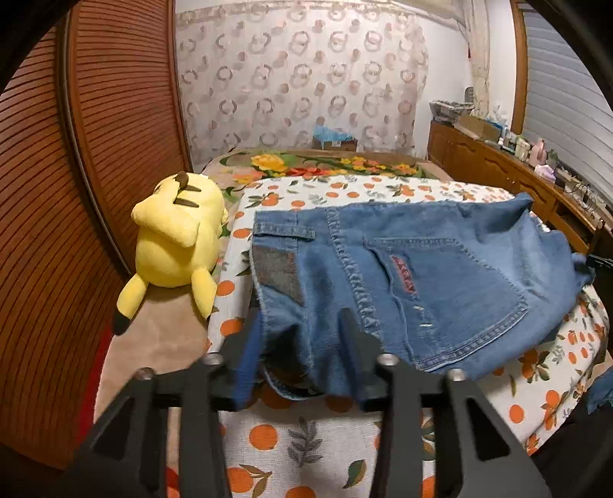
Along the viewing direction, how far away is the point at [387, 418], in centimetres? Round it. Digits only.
5

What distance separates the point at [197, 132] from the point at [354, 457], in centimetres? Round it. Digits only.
227

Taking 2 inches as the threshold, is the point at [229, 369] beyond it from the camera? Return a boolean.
true

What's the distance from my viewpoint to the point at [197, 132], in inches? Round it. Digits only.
69

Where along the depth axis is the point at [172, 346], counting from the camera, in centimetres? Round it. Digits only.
41

